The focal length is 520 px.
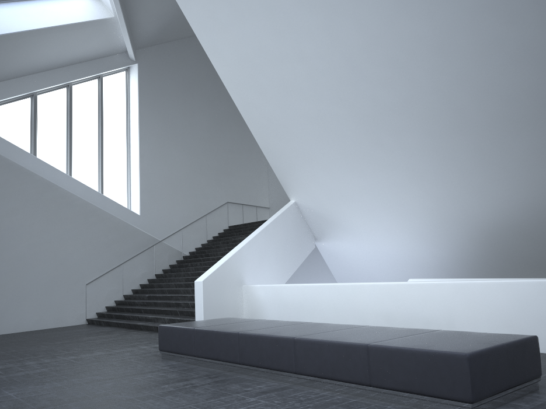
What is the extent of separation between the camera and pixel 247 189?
25.0m

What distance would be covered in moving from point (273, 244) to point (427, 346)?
10325 millimetres

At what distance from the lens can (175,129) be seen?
21270 millimetres

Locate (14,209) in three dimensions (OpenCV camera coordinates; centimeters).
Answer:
(-756, 14, 1522)

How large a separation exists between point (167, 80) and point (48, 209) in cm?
776

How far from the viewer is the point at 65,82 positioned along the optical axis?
1718 centimetres

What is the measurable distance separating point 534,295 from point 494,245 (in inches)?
185

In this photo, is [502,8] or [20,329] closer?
[502,8]

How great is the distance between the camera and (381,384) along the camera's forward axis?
5298mm

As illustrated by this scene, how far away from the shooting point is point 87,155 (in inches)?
721

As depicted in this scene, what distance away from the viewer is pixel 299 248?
17.1 meters

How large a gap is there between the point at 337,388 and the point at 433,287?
4.01 meters

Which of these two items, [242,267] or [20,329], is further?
[20,329]

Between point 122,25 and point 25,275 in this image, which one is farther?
point 122,25

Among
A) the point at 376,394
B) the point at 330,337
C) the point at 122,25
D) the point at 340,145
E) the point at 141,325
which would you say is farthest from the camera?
the point at 122,25

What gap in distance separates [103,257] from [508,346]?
48.9 ft

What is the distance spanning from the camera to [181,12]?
789 inches

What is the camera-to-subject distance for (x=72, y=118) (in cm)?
1788

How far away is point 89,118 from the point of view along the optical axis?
18532mm

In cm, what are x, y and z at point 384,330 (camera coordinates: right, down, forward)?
(143, 162, 662)

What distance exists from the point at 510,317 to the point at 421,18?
5.02 metres

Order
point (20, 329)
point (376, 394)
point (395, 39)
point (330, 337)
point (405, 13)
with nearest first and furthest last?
point (376, 394) → point (330, 337) → point (405, 13) → point (395, 39) → point (20, 329)

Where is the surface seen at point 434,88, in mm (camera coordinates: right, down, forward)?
(2985, -2132, 9547)
